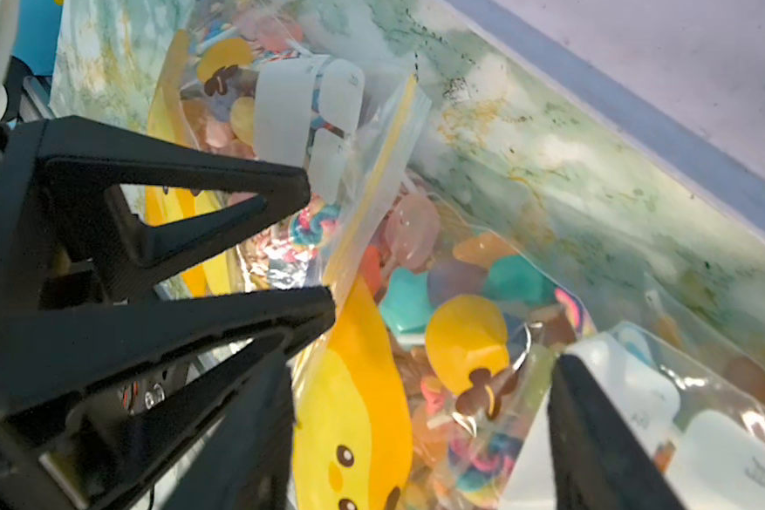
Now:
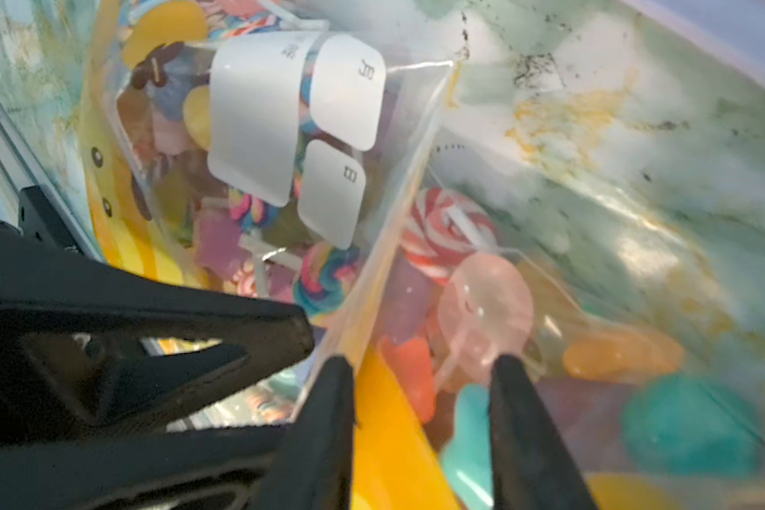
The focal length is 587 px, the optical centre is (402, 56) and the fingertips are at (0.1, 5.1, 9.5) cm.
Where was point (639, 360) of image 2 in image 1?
[493, 248]
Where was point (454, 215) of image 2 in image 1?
[404, 179]
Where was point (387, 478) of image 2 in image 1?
[346, 325]
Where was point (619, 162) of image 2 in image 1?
[498, 142]
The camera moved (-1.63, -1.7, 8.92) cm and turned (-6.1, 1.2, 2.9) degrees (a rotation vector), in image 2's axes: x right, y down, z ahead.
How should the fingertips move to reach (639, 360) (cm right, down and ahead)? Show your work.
Match in image 1: (493, 248)
Lens distortion: small
Without the rotation = (493, 248) rotated by (6.1, -1.2, -2.9) degrees = (486, 176)
Parallax in y = 176 - 360 = -184 px
Pixels from centre = 176 - 56 = 120 px
Depth = (focal length × move down - pixels from centre × move ahead) / parallax = (587 × (-1.7) - 120 × 8.92) / (-184) = (-997.9 - 1070.4) / (-184) = -2068.3 / (-184) = 11.2 cm
Right of the camera ≈ 4.5 cm
Down from the camera ≈ 5.4 cm
From the fingertips = (right, down, depth) - fingertips = (4.5, 5.4, 11.2) - (0.1, 5.1, 9.5) = (4.4, 0.3, 1.7) cm
If I closed now, would that point be between the fingertips? maybe
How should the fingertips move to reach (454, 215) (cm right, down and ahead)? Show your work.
Match in image 1: (404, 179)
Lens distortion: small
Without the rotation = (404, 179) rotated by (6.1, -1.2, -2.9) degrees = (396, 115)
Parallax in y = 115 - 215 = -100 px
Pixels from centre = 115 - 56 = 59 px
Depth = (focal length × move down - pixels from centre × move ahead) / parallax = (587 × (-1.7) - 59 × 8.92) / (-100) = (-997.9 - 526.28) / (-100) = -1524.18 / (-100) = 15.2 cm
Right of the camera ≈ 1.3 cm
Down from the camera ≈ 3.9 cm
From the fingertips = (right, down, depth) - fingertips = (1.3, 3.9, 15.2) - (0.1, 5.1, 9.5) = (1.2, -1.2, 5.7) cm
If I closed now, would that point be between the fingertips? no
